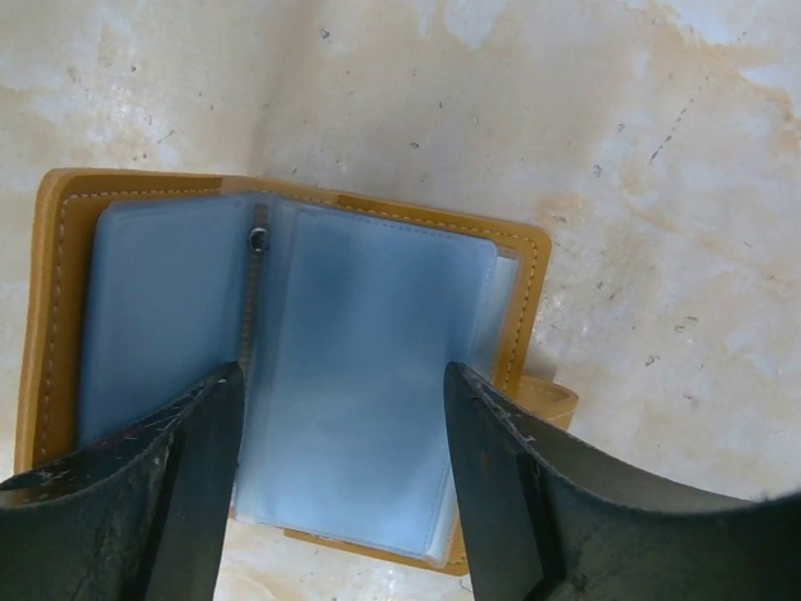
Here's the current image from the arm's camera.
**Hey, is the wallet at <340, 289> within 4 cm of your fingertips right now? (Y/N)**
Y

